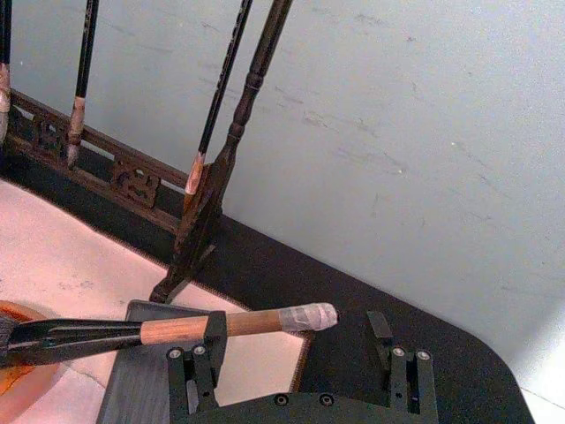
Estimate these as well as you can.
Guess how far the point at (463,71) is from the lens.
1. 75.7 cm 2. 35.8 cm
2
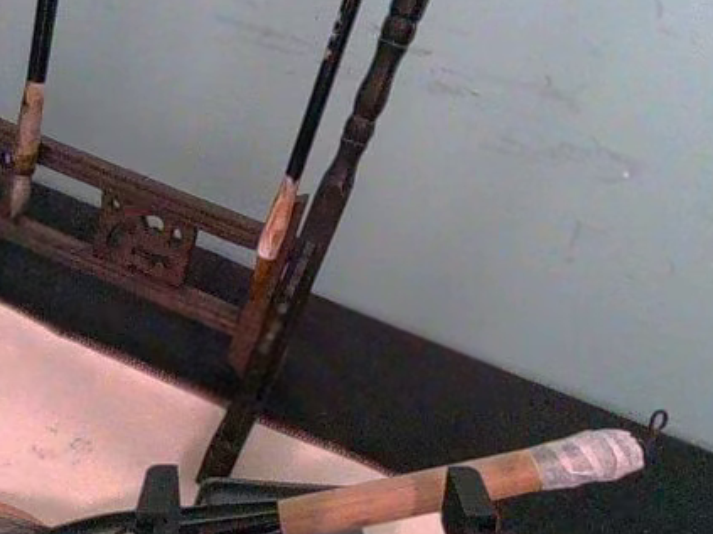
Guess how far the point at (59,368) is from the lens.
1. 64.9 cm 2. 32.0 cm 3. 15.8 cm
2
